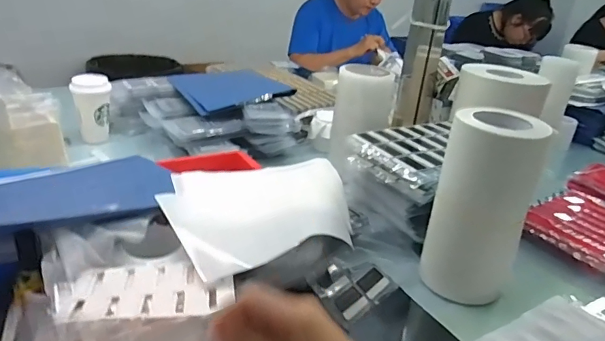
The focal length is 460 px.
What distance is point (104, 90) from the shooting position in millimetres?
1087

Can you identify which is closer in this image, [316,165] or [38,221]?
[38,221]

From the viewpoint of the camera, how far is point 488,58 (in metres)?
1.816

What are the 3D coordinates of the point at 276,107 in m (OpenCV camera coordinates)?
(-0.063, -0.153, 1.116)

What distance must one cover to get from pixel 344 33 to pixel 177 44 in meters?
1.151

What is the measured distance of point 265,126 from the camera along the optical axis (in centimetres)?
104.3

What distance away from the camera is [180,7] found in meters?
2.568

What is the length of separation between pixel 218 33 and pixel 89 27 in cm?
71.4

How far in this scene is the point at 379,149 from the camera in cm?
82.1

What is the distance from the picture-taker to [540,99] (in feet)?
3.261

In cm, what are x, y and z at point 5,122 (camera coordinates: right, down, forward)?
(-56.6, -9.2, 87.1)

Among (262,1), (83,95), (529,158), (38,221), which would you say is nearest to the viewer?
(38,221)

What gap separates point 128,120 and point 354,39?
4.242 ft

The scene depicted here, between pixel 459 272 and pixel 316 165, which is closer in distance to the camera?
pixel 459 272

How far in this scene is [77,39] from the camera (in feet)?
8.461

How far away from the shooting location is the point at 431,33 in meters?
1.096

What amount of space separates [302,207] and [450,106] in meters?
0.637

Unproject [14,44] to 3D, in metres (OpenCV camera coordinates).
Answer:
(-1.546, -0.676, 2.452)

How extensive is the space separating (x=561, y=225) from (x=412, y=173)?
1.173 ft

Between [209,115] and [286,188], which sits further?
[209,115]

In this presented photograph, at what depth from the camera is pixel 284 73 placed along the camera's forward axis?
4.839ft

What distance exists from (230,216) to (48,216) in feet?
0.732

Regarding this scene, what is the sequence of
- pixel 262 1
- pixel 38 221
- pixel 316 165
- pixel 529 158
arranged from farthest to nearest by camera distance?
pixel 262 1, pixel 316 165, pixel 529 158, pixel 38 221
